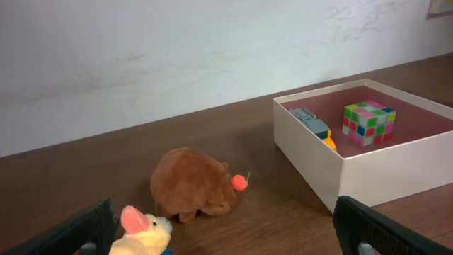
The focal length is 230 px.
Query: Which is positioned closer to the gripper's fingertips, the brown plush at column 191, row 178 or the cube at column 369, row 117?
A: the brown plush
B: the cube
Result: A: the brown plush
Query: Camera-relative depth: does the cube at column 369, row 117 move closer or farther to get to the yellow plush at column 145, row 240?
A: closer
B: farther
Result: A: closer
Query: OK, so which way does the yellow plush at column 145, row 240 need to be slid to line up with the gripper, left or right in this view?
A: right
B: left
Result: A: right
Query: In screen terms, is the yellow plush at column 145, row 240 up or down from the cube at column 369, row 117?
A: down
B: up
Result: A: down
